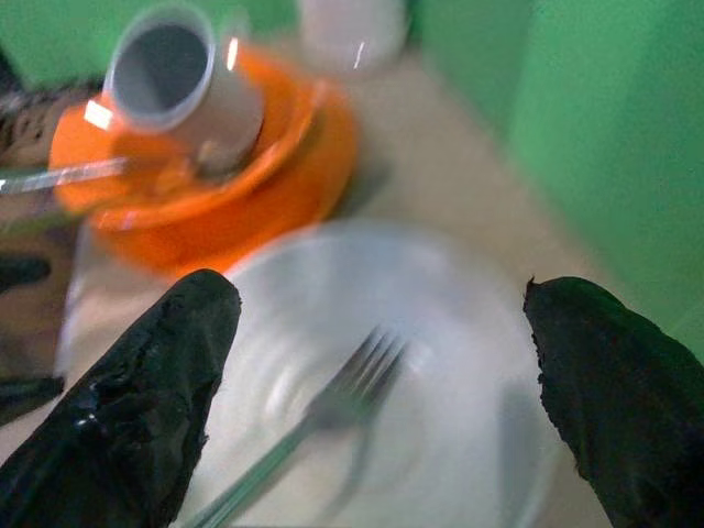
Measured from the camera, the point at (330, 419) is 22.1 cm away.
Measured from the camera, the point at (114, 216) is 25.9 cm away.
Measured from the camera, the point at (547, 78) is 23.9 cm away.
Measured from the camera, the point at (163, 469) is 6.5 cm away.
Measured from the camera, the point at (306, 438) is 21.8 cm away.
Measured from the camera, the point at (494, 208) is 29.4 cm away.
